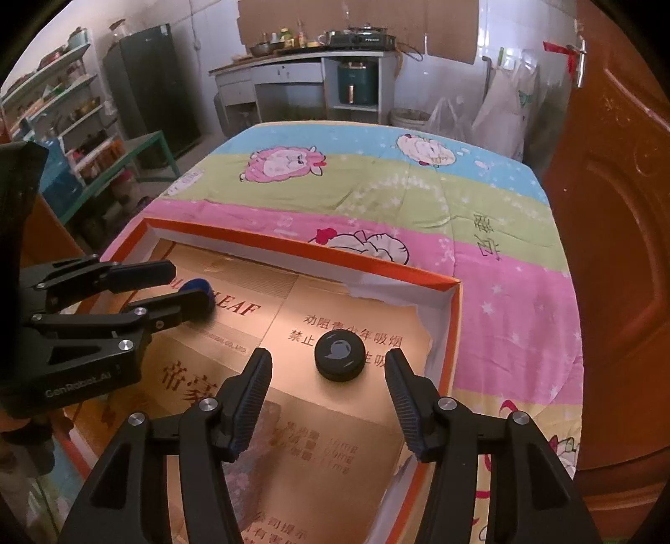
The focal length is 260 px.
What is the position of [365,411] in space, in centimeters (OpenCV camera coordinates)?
(1.9, 7.0, 13.1)

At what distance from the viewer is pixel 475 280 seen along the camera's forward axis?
183mm

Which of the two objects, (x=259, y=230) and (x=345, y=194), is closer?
(x=259, y=230)

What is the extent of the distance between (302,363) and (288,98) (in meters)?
2.02

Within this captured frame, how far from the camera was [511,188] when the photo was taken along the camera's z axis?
0.26 m

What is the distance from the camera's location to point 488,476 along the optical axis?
0.330 feet

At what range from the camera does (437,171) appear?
27.8cm

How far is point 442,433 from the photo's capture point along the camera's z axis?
0.219 feet

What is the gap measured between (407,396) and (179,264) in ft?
0.73

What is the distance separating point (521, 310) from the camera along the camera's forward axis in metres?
0.16

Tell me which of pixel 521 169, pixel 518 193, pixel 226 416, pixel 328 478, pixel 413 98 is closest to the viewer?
pixel 226 416

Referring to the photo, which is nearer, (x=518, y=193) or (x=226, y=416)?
(x=226, y=416)

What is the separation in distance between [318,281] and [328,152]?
8.66 inches

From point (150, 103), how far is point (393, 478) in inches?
107.98

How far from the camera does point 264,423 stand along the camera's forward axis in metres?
0.13

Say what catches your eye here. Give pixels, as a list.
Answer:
- blue cap [199,283]
- counter [310,58]

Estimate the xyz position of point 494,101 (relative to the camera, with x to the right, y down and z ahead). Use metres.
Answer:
(0.750, -0.850, 0.772)

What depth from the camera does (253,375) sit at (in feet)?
0.31
